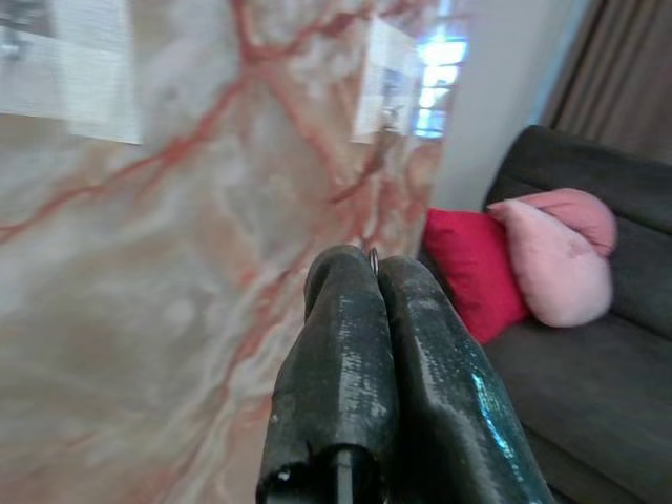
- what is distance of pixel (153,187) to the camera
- ~252 mm
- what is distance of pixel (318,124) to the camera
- ~354 mm
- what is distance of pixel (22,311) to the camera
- ~216 mm
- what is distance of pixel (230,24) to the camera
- ~258 mm
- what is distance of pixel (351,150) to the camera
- ~404 mm
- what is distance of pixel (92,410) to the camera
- ~269 mm
